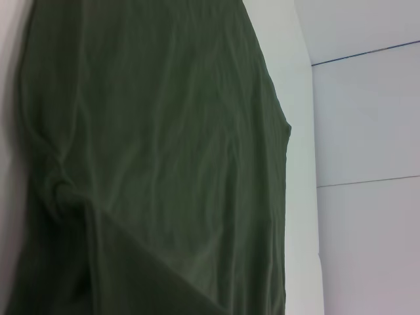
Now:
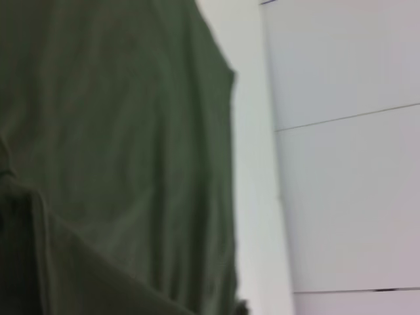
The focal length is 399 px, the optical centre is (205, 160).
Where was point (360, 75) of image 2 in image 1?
[408, 139]
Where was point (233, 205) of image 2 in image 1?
[283, 256]
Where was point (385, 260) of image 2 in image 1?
out of view
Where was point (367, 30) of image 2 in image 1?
[416, 97]
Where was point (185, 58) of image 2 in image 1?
[252, 110]
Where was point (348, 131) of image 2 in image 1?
[395, 194]
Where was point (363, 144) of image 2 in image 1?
[409, 208]
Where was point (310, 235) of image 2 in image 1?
[350, 298]
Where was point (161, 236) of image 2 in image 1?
[228, 277]
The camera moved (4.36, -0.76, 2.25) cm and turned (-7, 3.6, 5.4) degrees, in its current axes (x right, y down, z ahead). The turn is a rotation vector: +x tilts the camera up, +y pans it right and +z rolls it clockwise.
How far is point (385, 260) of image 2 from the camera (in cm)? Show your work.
Match in image 1: out of view, so can't triangulate
Estimated depth ~ 79.5 cm
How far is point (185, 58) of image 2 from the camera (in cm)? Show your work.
Match in image 1: (252, 110)
Lens distortion: small
Corrected for the turn = (252, 110) rotated by (7, -3.6, -5.4) degrees = (220, 57)
Disparity in x = 220 - 185 = 35 px
Pixels from centre = 220 - 205 = 15 px
Depth = (focal length * move right - pixels from centre * move ahead) / disparity = (399 * 4.36 - 15 * 2.25) / 35 = (1739.64 - 33.75) / 35 = 1705.89 / 35 = 48.7 cm
